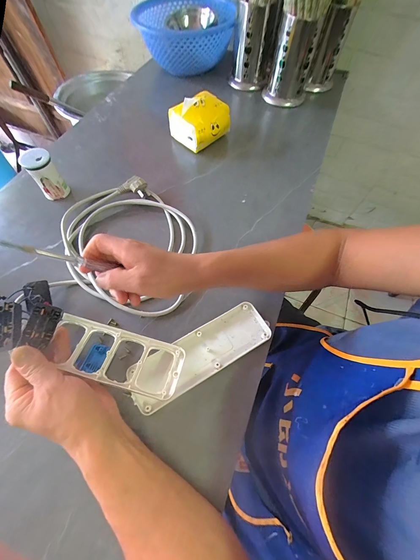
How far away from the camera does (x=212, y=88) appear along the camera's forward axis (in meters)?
0.708

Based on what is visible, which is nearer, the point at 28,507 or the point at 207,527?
the point at 207,527

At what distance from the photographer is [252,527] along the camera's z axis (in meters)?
0.410

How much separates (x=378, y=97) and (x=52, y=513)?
3.959 feet

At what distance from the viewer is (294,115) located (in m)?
0.642

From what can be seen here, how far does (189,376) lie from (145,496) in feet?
0.433

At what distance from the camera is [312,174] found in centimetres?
52.3

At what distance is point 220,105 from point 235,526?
808mm

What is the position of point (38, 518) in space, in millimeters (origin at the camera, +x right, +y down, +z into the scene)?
(-188, 262, 264)

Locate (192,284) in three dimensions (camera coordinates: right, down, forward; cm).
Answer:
(-2.0, 0.5, 27.8)

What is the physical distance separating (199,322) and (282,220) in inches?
10.44

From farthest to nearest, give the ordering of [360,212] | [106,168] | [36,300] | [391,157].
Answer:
[360,212] > [391,157] > [106,168] > [36,300]

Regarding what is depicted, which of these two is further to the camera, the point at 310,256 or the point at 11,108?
the point at 11,108

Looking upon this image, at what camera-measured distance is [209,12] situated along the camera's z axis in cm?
64.2

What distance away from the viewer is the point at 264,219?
1.522ft

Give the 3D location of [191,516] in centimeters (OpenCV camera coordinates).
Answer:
(-1.7, 22.3, 22.7)

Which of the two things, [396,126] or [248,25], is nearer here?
[248,25]

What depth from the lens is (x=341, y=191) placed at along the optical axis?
1.044 meters

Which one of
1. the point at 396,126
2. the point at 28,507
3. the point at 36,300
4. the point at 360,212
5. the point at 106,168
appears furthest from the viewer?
the point at 360,212

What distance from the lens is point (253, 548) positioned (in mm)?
400

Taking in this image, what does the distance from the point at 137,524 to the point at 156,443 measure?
0.082 meters

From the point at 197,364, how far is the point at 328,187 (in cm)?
102.6

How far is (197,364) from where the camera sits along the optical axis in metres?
0.342
